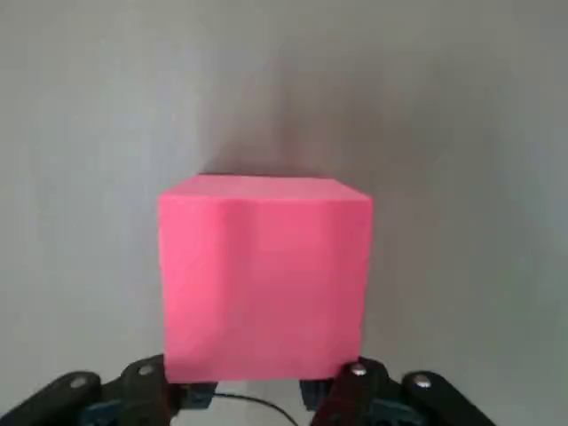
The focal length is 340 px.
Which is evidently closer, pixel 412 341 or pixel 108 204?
pixel 108 204

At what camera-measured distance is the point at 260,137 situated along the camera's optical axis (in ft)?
0.50

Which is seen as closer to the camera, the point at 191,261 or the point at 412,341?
the point at 191,261

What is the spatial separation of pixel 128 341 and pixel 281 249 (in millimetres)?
117

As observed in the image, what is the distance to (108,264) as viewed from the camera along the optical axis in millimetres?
160

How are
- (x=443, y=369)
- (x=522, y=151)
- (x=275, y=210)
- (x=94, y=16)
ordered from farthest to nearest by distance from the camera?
1. (x=443, y=369)
2. (x=522, y=151)
3. (x=94, y=16)
4. (x=275, y=210)

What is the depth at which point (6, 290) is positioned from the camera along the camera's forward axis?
16.0 centimetres

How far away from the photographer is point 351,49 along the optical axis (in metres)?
0.15

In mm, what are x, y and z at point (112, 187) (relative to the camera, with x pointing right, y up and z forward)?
(-79, 13, 154)

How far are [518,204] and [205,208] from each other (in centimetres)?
15.6

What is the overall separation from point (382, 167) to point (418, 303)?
0.07 m

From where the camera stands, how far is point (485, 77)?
155 mm

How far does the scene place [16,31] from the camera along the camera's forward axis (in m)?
0.14

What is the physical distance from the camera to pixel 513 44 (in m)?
0.15

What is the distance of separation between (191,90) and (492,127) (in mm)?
139

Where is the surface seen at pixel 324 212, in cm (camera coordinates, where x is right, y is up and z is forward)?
(1.0, 0.1, 9.6)

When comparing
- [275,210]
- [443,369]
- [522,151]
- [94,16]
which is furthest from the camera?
[443,369]

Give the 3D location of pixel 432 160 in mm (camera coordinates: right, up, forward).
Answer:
(69, 27, 161)

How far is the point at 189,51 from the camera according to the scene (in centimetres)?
14.5

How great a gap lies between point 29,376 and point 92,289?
5.7cm

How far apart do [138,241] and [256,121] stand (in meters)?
0.08

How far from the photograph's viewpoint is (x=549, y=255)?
17.5 cm

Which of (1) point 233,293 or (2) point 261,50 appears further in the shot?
(2) point 261,50
